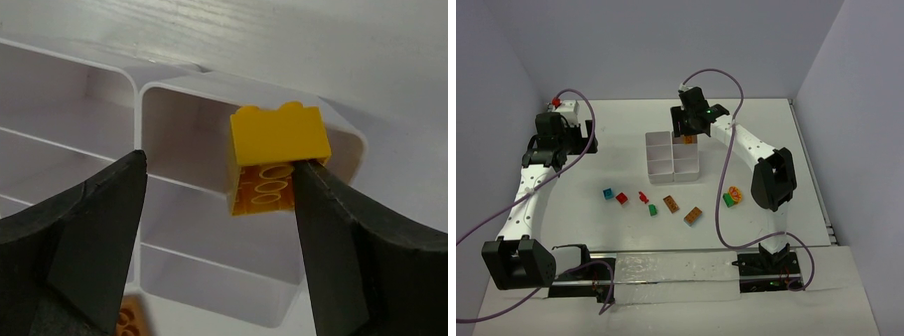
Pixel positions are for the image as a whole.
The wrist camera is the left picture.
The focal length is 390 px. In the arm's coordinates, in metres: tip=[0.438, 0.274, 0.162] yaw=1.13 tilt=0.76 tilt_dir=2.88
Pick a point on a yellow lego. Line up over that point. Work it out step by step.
Yellow lego: at (278, 136)
Going straight down, the gripper lands at: (258, 111)
Offset right in the image ≈ 0.024 m
Offset up in the image ≈ 0.012 m, ignoring height (the point only appears below the landing spot because of the viewpoint)
Image right, in the arm's axes = (cos(yaw), sin(yaw)) = (cos(1.13), sin(1.13)) = (0.427, 0.904)
Image up, in the arm's axes = (-sin(yaw), cos(yaw)) = (-0.904, 0.427)
Move = offset right × image right + offset up × image up = 0.024 × (0.427, 0.904) + 0.012 × (-0.904, 0.427) = (-0.001, 0.027) m
Target = tip + move = (0.438, 0.274) + (-0.001, 0.027) = (0.437, 0.301) m
Length of the move = √((-0.001)² + 0.027²) = 0.027 m
Lined up before the move (within 0.02 m)? 0.027 ≥ 0.02, so no
